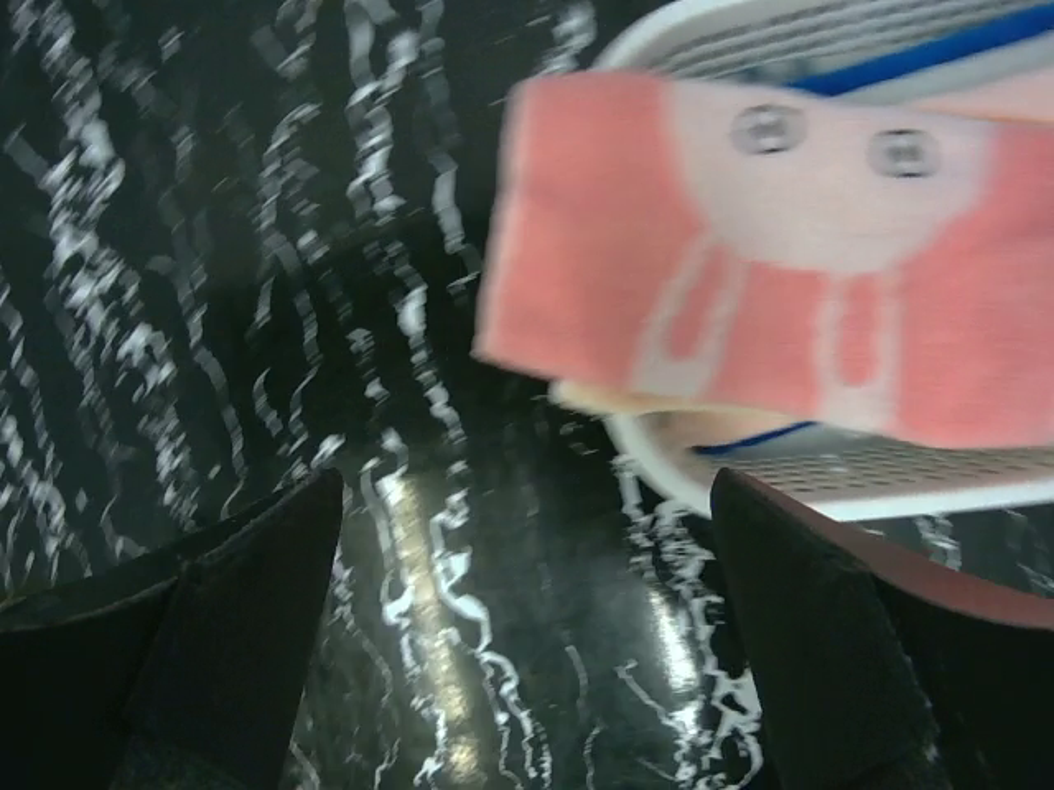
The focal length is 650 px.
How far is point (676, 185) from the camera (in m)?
0.251
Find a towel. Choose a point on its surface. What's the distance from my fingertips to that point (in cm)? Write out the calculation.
Where the fingertips would meet: at (525, 486), depth ≈ 14.9 cm
Towel: at (792, 254), depth ≈ 25.9 cm
Forward = object depth - fingertip depth = 25.9 - 14.9 = 11.0 cm
Right of the fingertips ≈ 10.6 cm
Down from the fingertips ≈ -7.9 cm
Total distance = √(forward² + right² + down²) = √(11.0² + 10.6² + (-7.9)²) = 17.2 cm
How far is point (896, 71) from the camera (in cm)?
29.4
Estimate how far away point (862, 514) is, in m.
0.280
